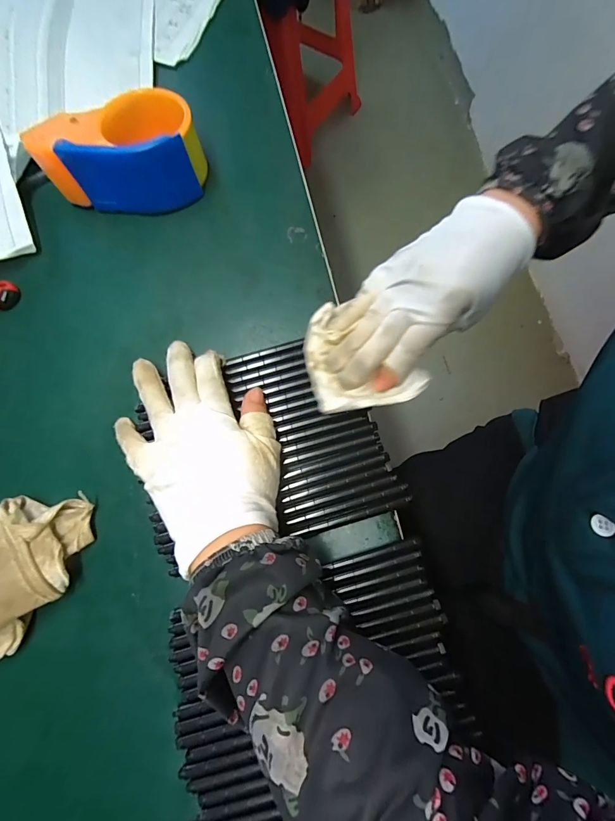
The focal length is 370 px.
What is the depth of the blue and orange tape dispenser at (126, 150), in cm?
32.3
